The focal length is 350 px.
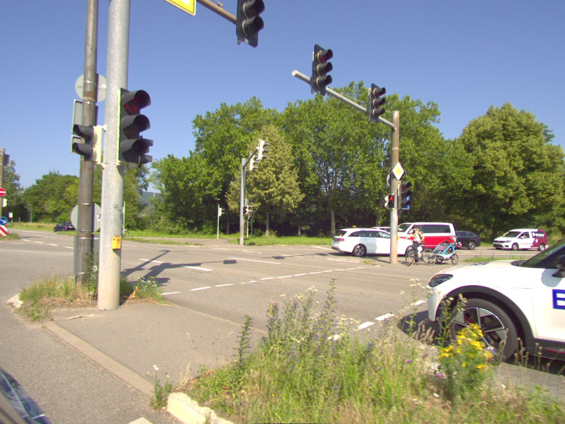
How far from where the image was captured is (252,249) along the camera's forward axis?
25.0 meters

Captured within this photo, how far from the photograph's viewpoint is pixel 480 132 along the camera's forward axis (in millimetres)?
39066

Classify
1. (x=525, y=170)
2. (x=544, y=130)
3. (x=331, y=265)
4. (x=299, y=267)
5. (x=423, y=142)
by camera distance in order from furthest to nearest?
(x=423, y=142)
(x=525, y=170)
(x=544, y=130)
(x=331, y=265)
(x=299, y=267)

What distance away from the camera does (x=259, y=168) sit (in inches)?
1139

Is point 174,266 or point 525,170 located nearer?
point 174,266

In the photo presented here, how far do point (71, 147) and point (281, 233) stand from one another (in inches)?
1907

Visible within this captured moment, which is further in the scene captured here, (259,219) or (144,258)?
(259,219)

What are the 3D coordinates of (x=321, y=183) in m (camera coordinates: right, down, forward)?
(5.26, -3.73, 46.85)

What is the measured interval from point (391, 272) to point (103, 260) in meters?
10.9

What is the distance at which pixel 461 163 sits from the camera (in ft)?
119

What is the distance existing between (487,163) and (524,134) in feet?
18.6

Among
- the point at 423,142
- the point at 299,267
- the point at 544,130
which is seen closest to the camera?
the point at 299,267

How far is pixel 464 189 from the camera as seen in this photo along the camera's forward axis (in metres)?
39.4

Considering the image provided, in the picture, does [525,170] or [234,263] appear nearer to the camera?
[234,263]

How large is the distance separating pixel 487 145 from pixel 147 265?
3667 centimetres

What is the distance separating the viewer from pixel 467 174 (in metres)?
36.0

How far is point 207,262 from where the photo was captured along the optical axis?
14203 mm

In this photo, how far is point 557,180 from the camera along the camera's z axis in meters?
33.7

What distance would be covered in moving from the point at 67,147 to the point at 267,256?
12915 mm

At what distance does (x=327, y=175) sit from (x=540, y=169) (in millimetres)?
25006

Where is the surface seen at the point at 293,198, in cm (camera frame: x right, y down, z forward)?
(91, -109, 2921)

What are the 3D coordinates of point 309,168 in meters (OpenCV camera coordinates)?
(2.97, -4.66, 38.39)

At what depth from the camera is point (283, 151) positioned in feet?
99.7
